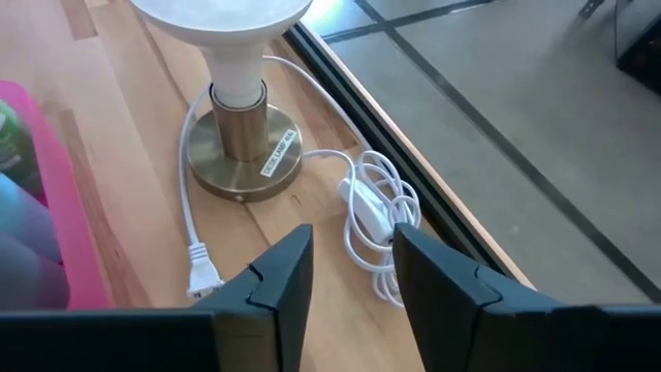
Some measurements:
**From the point at x=343, y=51, how far is the lamp at x=232, y=62?**
The distance is about 66.5 inches.

**The lamp at x=232, y=62 closer than 10 inches to the lens? (yes/no)**
yes

**Checking: how far is the point at x=279, y=20 from my camera right now?**
That's 6.0 inches.

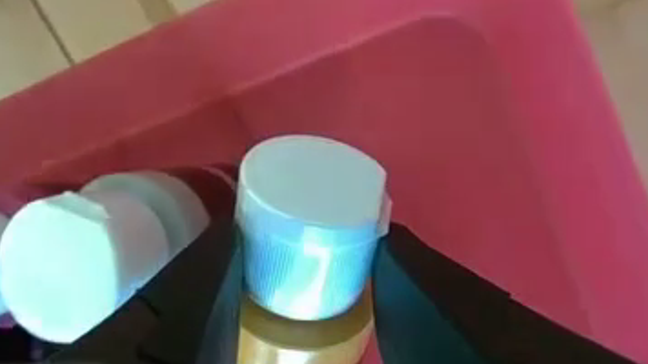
**From the pink tray at x=517, y=84, how far is the point at x=106, y=253?**
The distance is about 5.2 inches.

**The pink tray at x=517, y=84 closer than 10 inches to the lens? (yes/no)**
yes

**Checking: how far is the point at x=261, y=332 from my camera right now?**
That's 3.9 inches.

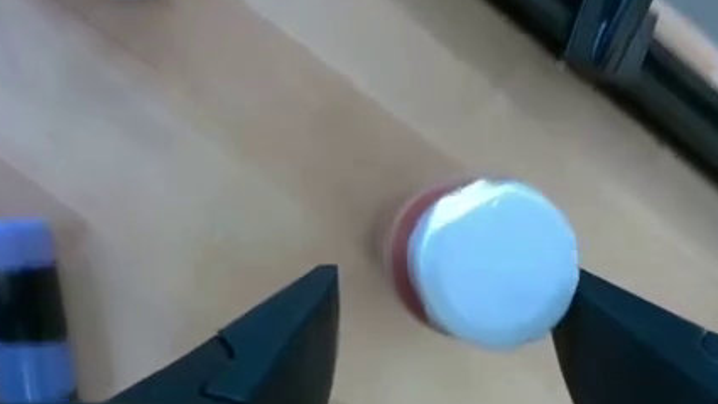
**From the red bottle at x=484, y=262, how far is the point at x=44, y=183?**
The distance is about 6.0 inches.

**The point at x=122, y=70 closer than 10 inches to the lens? (yes/no)**
yes

**Checking: how far is the point at x=374, y=242 from my camera right now?**
That's 7.3 inches.

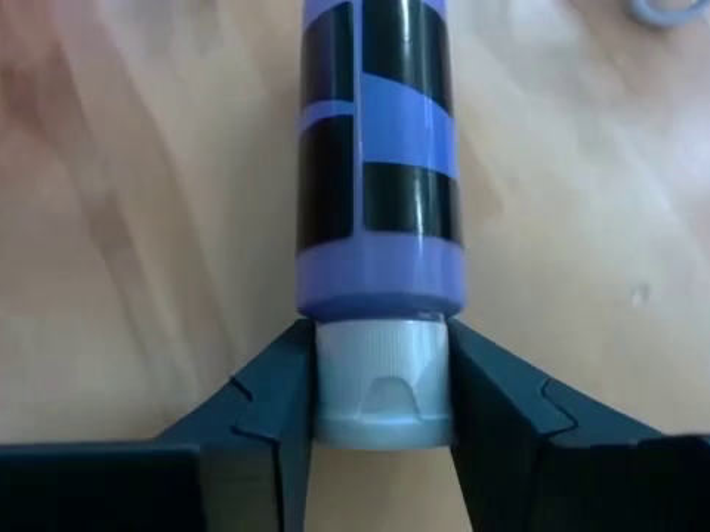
**From the purple paint bottle at x=380, y=148, how far is the point at x=85, y=278?**
The distance is about 2.9 inches.

**The point at x=406, y=114 closer than 2 inches to the lens? (yes/no)**
no

**Checking: how far is the purple paint bottle at x=380, y=148 from my camera right now?**
That's 3.4 inches.

